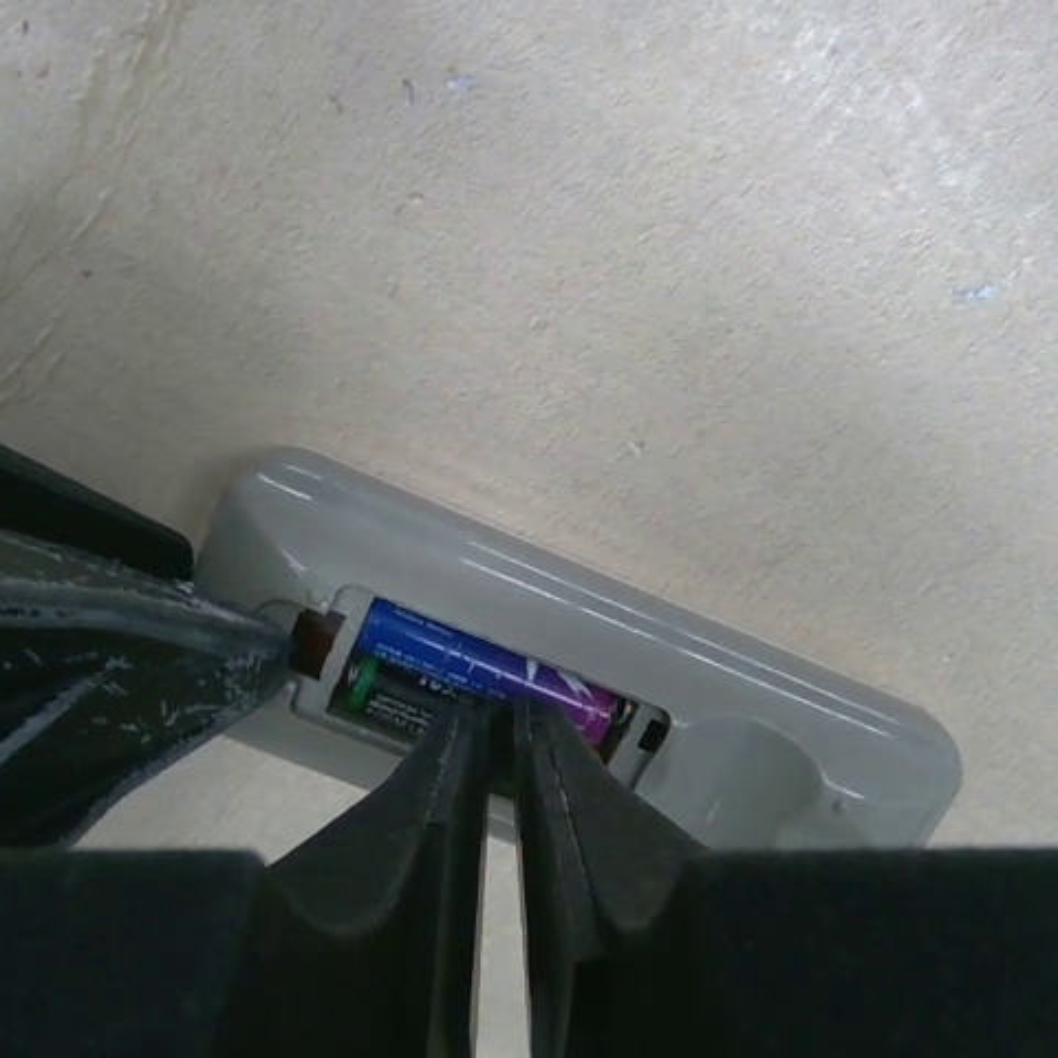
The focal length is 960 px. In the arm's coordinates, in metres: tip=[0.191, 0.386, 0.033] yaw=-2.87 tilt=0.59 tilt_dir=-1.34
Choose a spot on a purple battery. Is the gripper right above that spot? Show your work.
Purple battery: pixel (413, 640)
Going straight down, the gripper lands at: (499, 709)
Offset right in the picture ≈ -0.014 m
Offset up in the picture ≈ 0.011 m
Picture right, in the arm's axes = (cos(yaw), sin(yaw)) = (cos(-2.87), sin(-2.87)) = (-0.963, -0.268)
Picture up, in the arm's axes = (-sin(yaw), cos(yaw)) = (0.268, -0.963)
Move = offset right × picture right + offset up × picture up = -0.014 × (-0.963, -0.268) + 0.011 × (0.268, -0.963) = (0.016, -0.007) m
Goal = tip + move = (0.191, 0.386) + (0.016, -0.007) = (0.207, 0.379) m
Length of the move = √(0.016² + (-0.007)²) = 0.017 m
Lined up (within 0.02 m)? 0.017 < 0.02, so yes
